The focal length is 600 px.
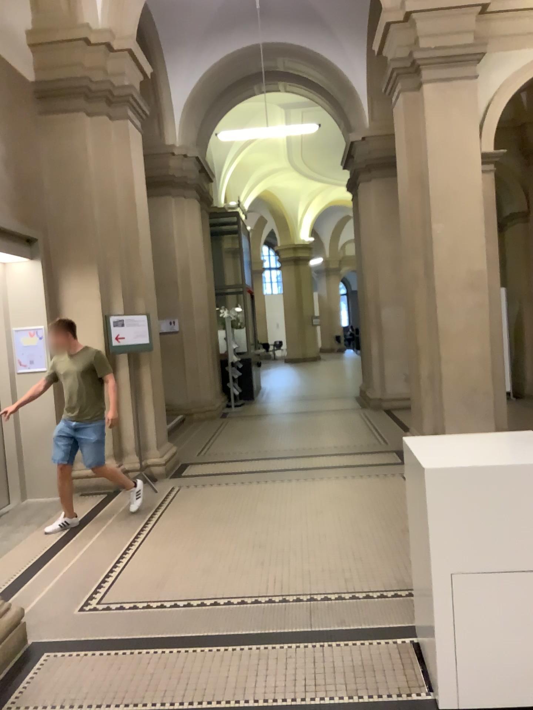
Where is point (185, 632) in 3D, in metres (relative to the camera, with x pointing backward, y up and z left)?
(-3.11, -1.46, 0.43)

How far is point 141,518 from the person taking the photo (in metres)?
4.98

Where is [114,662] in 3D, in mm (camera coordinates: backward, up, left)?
(-2883, -1503, 745)

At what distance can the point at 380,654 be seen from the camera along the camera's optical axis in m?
2.77

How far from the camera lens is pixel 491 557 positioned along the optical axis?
90.4 inches

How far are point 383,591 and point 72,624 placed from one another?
1.75m

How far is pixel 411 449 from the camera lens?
102 inches

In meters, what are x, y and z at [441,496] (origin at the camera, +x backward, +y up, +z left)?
(-2.28, -0.55, -0.67)

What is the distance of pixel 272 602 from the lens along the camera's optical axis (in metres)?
3.38

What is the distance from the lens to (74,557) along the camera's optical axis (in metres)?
4.24

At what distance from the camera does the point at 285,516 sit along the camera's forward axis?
4.81 metres

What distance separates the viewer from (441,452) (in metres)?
2.45

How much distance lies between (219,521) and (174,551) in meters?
0.63

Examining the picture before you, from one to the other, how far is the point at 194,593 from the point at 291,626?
74cm

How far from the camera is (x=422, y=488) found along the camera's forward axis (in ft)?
7.70
